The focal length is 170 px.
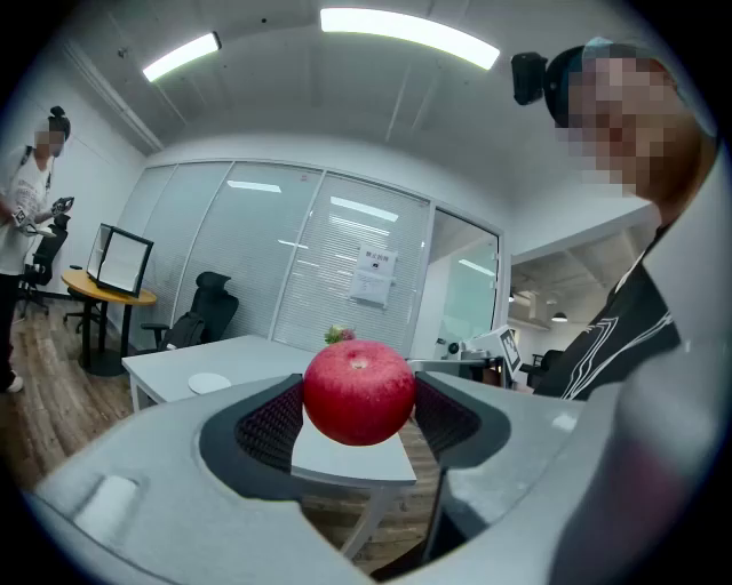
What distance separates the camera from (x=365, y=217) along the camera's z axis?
1.523m

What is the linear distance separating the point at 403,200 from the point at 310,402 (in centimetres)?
183.7

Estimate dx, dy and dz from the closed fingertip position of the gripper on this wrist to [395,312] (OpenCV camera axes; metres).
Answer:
(0.250, 0.144, 1.324)

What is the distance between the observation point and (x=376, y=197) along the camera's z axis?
1568 millimetres

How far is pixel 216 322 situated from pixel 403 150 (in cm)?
257.4

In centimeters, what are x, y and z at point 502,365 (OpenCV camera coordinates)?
(16.3, 9.0, 16.2)

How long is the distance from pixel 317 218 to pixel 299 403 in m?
1.611

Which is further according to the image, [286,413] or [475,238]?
[475,238]

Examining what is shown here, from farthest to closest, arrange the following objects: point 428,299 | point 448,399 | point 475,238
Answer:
point 475,238 → point 428,299 → point 448,399

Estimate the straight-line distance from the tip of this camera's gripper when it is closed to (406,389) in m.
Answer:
0.033

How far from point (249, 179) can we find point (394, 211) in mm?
1577

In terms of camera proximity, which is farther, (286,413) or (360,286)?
(360,286)

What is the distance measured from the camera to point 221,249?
52.95 inches

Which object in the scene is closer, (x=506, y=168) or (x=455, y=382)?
(x=455, y=382)

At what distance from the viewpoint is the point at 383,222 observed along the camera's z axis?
1.535 m

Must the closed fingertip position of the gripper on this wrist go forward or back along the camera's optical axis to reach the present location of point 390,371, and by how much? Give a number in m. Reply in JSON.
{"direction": "back", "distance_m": 0.028}

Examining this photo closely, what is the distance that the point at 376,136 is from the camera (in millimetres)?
1693

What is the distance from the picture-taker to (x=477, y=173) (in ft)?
5.865

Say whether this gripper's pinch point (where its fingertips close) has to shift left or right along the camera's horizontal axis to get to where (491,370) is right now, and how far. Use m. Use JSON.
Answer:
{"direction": "right", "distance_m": 0.146}

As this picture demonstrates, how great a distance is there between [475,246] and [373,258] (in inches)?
47.14

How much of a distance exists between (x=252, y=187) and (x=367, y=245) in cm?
137.2

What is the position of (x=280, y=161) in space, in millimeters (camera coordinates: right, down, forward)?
(-900, -1375, 1497)

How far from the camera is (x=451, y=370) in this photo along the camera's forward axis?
16.3cm

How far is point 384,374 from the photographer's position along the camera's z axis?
80 mm

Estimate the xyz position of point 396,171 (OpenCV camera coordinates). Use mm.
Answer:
(346, -1283, 1655)

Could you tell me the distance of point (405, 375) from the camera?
3.31 inches

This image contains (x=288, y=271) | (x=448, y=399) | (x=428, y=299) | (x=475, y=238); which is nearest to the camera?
(x=448, y=399)
